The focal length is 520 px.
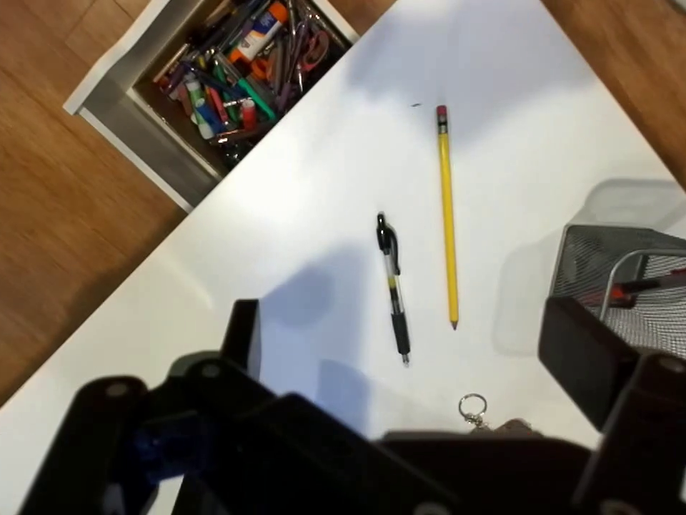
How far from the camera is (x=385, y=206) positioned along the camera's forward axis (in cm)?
42.4

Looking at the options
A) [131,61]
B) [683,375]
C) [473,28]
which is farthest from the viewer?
[131,61]

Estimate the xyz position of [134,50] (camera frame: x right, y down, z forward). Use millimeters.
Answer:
(-263, -262, 645)

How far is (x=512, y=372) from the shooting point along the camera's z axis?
0.48m

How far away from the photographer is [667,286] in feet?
1.25

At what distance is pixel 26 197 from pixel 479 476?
129.1 centimetres

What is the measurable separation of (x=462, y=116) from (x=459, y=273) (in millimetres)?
127

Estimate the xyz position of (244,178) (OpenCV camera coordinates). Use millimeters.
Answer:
(-79, -63, 414)

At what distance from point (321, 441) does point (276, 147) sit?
345 mm

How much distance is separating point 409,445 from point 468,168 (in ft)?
1.14

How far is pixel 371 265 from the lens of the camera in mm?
441

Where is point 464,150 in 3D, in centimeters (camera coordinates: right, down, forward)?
(9.2, -8.2, 41.1)

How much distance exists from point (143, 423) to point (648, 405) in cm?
9.5

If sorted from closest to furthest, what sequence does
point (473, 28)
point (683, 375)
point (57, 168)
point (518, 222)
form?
1. point (683, 375)
2. point (473, 28)
3. point (518, 222)
4. point (57, 168)

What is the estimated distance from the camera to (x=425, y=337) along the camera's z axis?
0.47 m

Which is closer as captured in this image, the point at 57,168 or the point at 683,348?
the point at 683,348

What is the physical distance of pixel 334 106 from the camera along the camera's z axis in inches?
15.71

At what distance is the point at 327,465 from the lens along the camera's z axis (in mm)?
81

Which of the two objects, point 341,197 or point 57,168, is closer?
point 341,197

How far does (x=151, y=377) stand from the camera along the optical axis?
472 mm

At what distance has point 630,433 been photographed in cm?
9.1

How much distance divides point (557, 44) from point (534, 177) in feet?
0.31

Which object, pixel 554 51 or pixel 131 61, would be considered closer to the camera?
pixel 554 51
